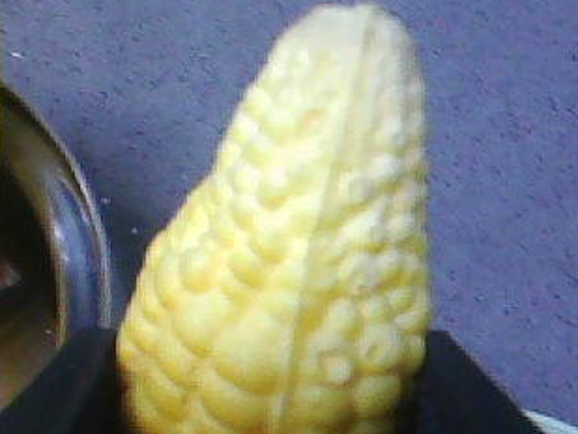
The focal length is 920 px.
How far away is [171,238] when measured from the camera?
0.12 meters

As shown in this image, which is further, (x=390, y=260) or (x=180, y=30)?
(x=180, y=30)

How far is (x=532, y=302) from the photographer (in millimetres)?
457

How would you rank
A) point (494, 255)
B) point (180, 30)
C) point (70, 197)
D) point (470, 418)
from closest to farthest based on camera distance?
point (470, 418), point (70, 197), point (494, 255), point (180, 30)

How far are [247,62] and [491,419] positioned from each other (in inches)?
16.99

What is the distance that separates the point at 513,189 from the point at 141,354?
0.40 meters

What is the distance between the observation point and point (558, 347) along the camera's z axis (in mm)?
447

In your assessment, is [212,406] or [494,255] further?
[494,255]

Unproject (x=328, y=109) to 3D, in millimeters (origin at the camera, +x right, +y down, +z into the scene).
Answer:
(4, -12, 103)

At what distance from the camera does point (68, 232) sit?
1.016 ft

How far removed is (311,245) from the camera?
104 millimetres

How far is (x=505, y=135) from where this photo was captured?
0.50 m

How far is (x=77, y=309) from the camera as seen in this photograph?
296 mm

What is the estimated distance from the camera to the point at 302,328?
4.13 inches

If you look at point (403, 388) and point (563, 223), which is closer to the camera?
point (403, 388)

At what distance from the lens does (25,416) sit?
0.09 meters

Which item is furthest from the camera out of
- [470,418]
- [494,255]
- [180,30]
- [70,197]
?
[180,30]

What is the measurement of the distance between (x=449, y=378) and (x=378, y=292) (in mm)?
12

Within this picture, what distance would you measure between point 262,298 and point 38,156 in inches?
9.15

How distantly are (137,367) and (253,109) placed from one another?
0.112 feet

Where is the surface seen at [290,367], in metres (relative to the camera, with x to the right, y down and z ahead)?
(0.000, 0.017, 0.105)

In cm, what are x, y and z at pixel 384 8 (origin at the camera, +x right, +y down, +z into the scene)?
(5.6, -12.2, 54.0)

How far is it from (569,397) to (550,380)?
0.01 metres
